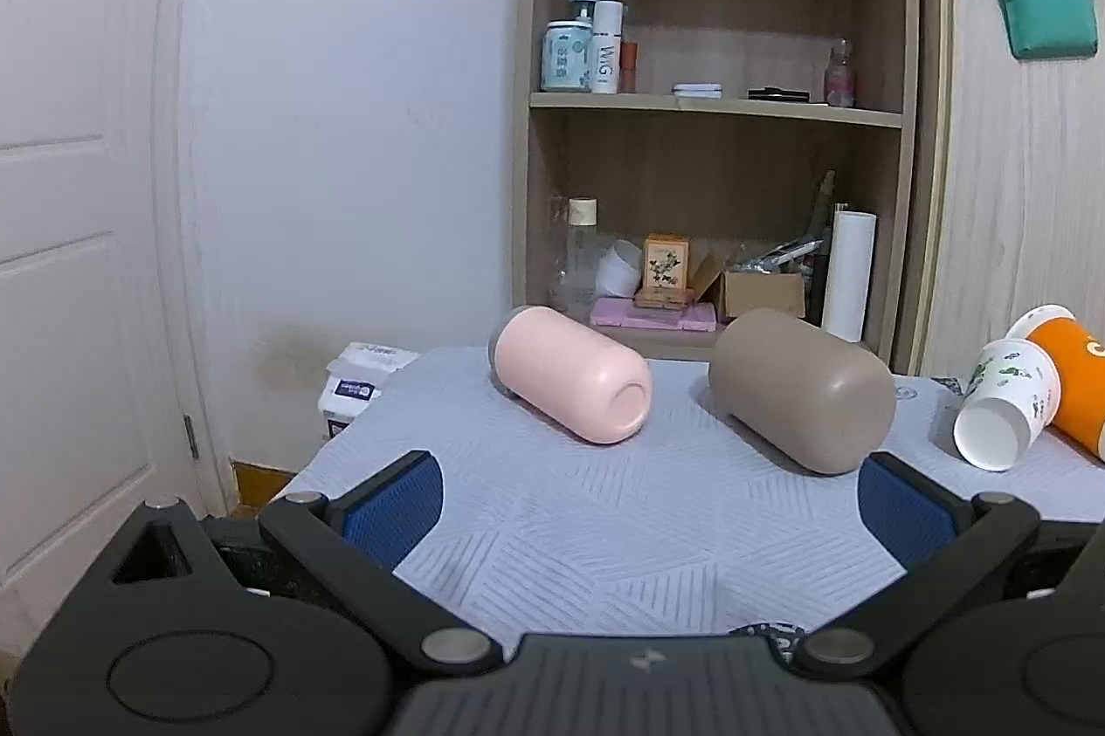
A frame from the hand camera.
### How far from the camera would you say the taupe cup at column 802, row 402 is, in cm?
34.0 cm

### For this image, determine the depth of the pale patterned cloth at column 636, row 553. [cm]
28.0 cm

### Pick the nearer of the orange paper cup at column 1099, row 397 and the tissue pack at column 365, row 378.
The orange paper cup

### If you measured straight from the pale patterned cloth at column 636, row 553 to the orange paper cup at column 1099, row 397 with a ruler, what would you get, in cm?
32.0 cm

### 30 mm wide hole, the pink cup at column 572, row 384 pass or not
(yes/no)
No

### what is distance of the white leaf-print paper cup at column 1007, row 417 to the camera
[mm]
342 mm

